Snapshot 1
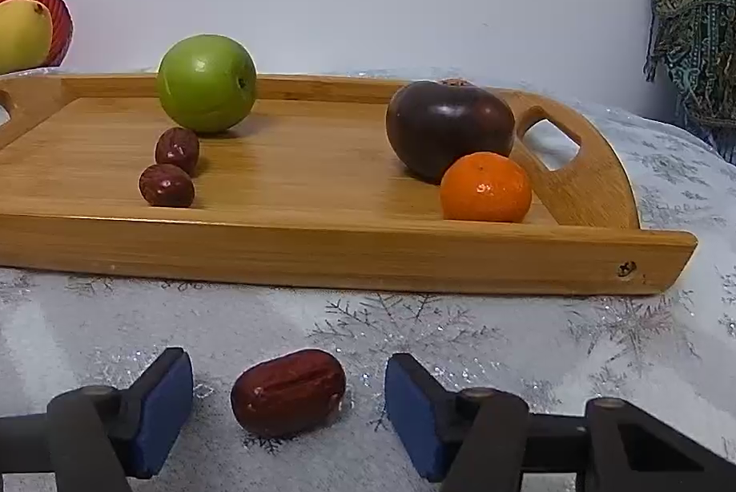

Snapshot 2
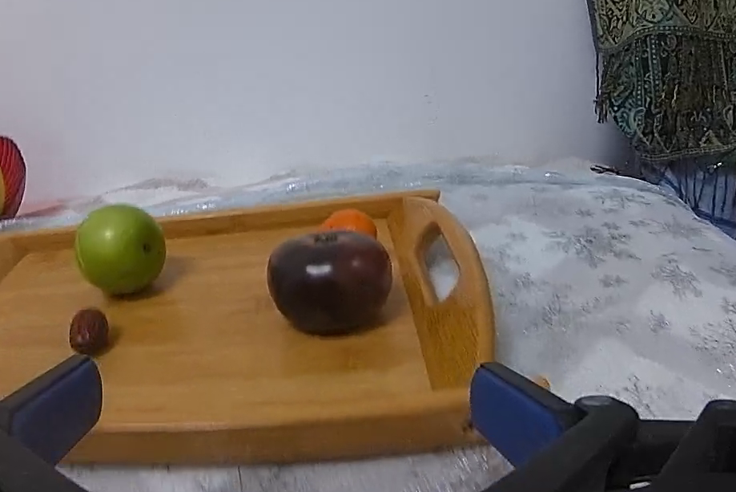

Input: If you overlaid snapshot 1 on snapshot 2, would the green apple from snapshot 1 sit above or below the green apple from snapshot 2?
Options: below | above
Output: above
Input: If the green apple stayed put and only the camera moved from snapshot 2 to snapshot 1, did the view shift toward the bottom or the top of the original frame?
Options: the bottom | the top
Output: the bottom
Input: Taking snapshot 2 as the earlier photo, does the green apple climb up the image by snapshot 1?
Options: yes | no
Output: yes
